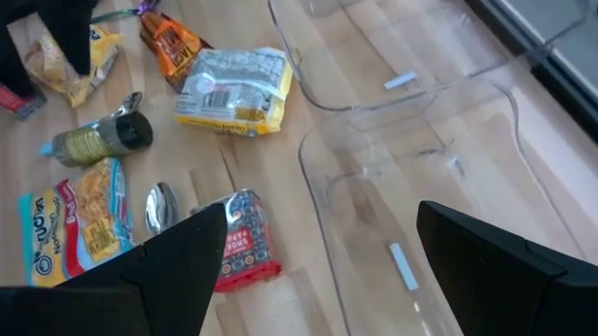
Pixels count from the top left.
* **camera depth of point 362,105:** 14.6 in
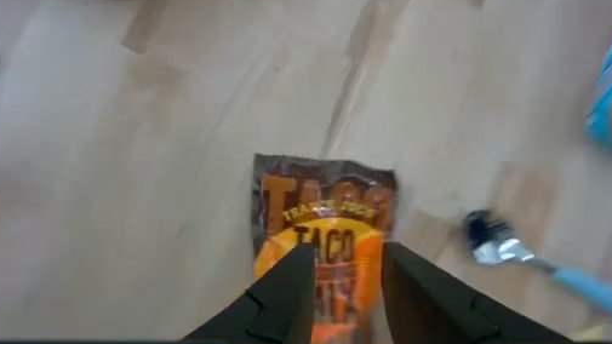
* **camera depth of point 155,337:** 7.7 in
